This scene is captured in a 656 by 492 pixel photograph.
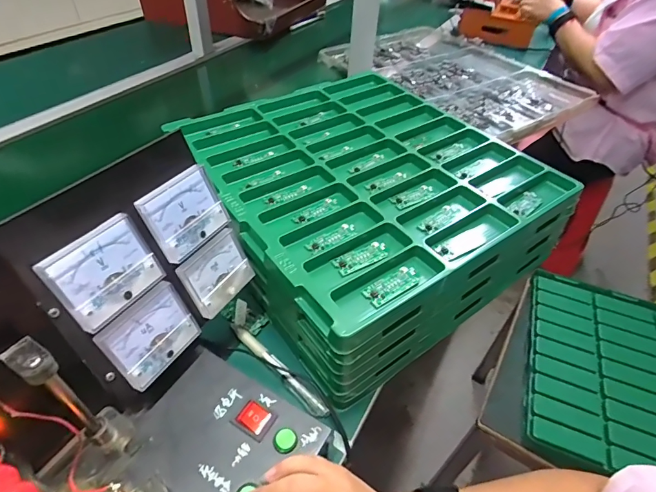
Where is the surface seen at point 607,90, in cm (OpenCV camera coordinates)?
(76.0, -42.4, 106.9)

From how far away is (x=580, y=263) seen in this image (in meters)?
1.617

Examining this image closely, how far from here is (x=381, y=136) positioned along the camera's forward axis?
1.794 feet

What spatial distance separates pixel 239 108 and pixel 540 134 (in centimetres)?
103.2

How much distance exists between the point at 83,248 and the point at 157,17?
1183mm

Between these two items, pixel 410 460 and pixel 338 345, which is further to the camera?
pixel 410 460

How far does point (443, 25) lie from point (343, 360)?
52.63 inches

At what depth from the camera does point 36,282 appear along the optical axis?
0.248 meters

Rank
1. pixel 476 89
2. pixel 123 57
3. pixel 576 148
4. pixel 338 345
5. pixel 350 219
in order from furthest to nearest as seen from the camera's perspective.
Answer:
pixel 576 148, pixel 123 57, pixel 476 89, pixel 350 219, pixel 338 345

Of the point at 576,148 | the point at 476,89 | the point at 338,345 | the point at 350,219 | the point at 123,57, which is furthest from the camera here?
the point at 576,148

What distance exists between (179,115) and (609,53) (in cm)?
137.5

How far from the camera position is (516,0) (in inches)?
46.93

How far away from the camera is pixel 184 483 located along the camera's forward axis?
28.4 cm

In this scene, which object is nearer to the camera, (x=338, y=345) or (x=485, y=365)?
(x=338, y=345)

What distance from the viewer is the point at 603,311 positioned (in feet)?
2.645

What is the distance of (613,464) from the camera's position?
60.6 centimetres

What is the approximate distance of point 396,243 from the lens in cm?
40.8

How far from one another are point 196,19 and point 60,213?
894mm

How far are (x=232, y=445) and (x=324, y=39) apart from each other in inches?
50.49

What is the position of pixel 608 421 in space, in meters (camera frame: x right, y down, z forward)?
(0.465, 0.290, 0.652)

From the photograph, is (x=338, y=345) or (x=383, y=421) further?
(x=383, y=421)

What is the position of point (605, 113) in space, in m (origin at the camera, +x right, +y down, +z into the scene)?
(0.742, -0.355, 1.053)

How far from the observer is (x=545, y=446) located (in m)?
0.623
